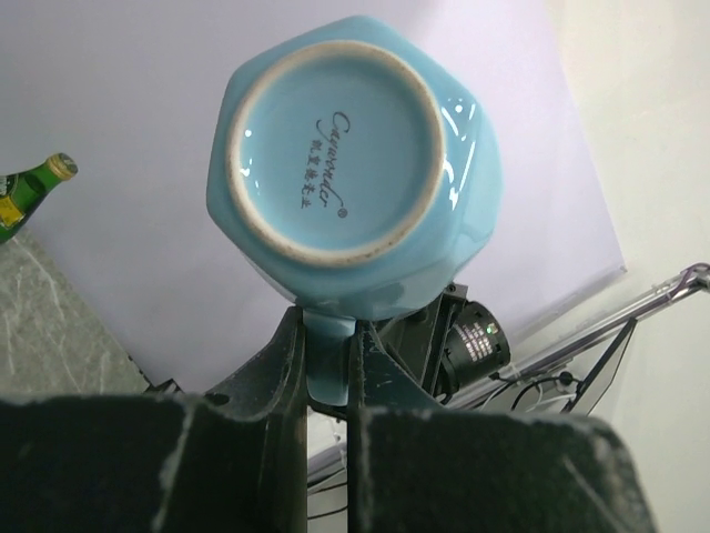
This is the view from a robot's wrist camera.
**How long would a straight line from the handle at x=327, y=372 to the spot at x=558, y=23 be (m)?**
0.861 meters

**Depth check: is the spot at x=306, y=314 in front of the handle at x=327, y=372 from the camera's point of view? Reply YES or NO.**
NO

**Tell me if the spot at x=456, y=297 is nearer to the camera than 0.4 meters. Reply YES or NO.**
YES

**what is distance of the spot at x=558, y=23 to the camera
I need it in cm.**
73.7 centimeters

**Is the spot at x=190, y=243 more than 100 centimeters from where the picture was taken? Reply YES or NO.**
NO

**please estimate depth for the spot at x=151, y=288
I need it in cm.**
72.1 centimeters

